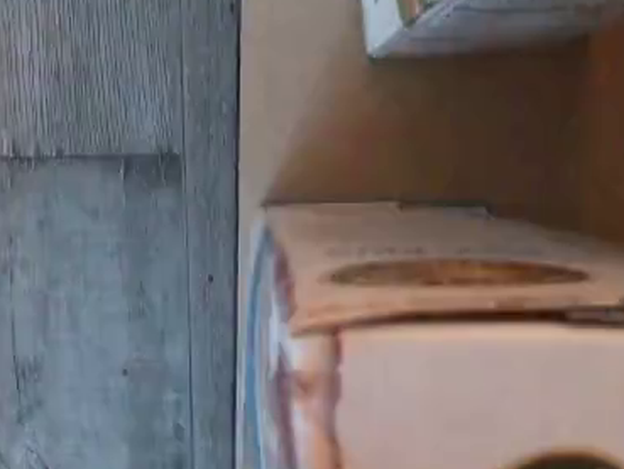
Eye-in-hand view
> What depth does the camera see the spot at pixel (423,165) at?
Approx. 297 mm
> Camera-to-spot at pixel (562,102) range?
Approx. 297 mm
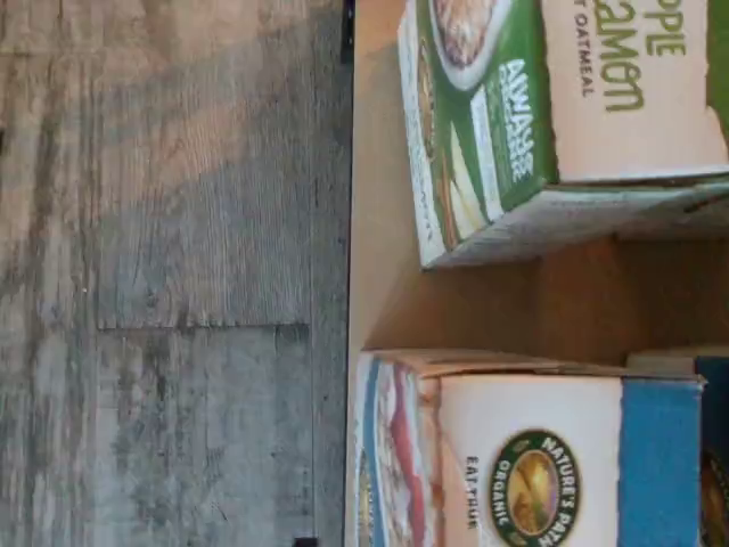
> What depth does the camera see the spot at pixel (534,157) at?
Approx. 162 mm
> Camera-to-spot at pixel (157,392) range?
Approx. 428 mm
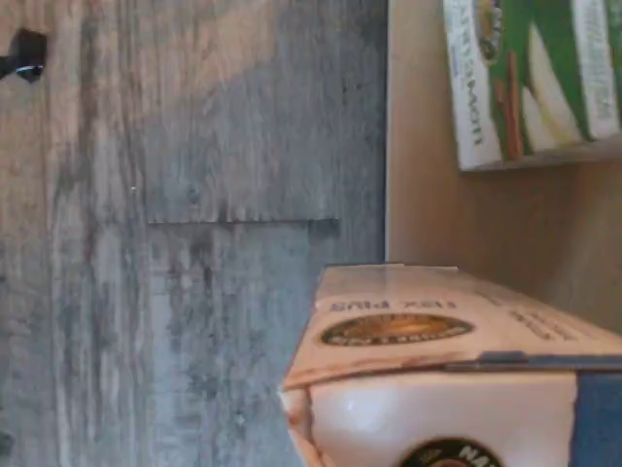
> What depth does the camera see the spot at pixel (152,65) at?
Approx. 395 mm
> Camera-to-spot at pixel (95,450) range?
Approx. 413 mm
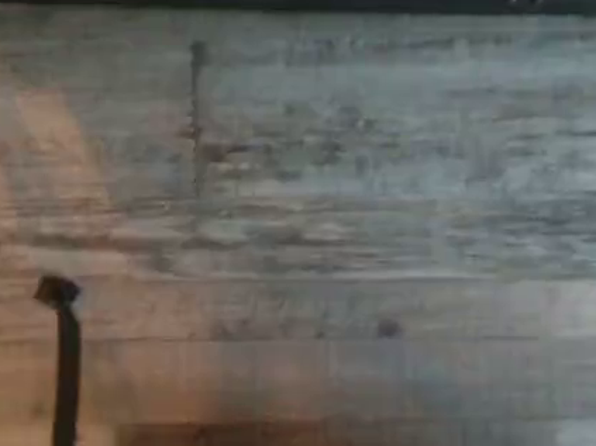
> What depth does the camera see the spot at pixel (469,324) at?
Approx. 701 mm
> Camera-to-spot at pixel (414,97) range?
Approx. 709 mm
